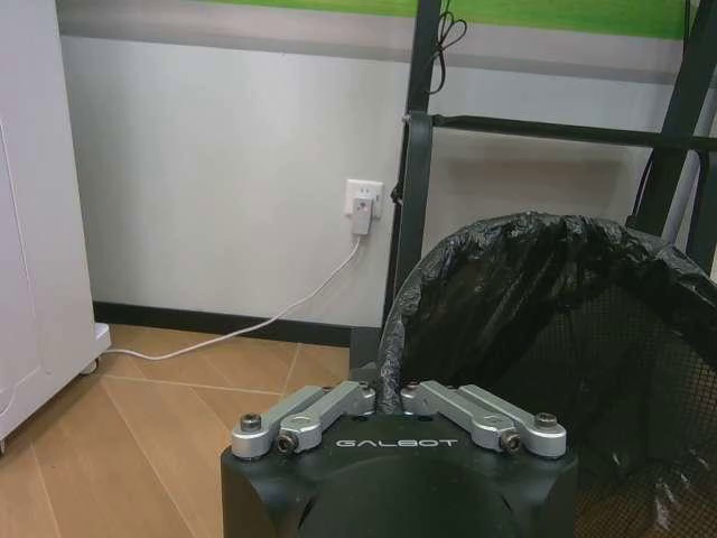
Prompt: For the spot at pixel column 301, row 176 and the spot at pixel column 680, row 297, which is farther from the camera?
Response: spot at pixel column 301, row 176

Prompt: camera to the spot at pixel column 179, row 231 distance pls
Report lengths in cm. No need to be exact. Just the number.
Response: 110

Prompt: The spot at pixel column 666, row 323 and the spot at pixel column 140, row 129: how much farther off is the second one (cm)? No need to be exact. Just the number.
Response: 77

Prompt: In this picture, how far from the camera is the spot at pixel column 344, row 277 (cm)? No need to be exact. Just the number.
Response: 112

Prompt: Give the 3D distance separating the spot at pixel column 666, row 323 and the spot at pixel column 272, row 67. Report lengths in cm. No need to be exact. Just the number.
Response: 94

